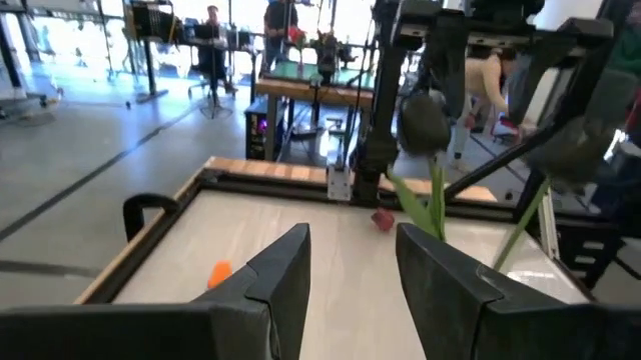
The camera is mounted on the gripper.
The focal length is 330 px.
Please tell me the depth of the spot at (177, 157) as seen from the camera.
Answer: ~262.9cm
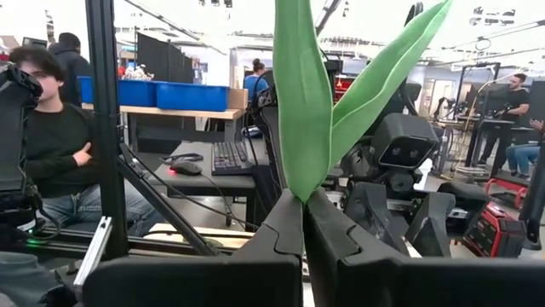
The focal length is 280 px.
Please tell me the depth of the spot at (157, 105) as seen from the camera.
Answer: ~207.7cm
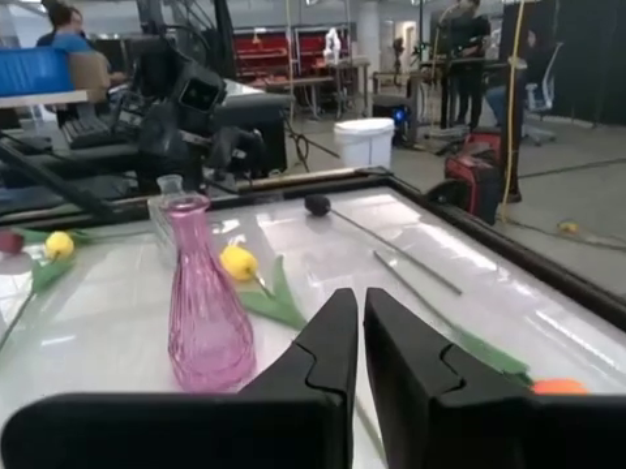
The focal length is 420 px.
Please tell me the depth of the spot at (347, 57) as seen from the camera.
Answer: ~485.9cm
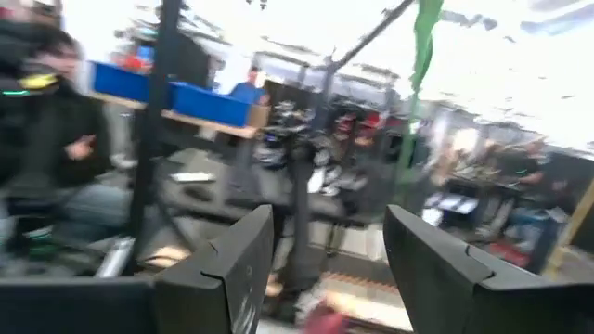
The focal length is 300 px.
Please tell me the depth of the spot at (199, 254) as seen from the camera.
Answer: ~6.9cm
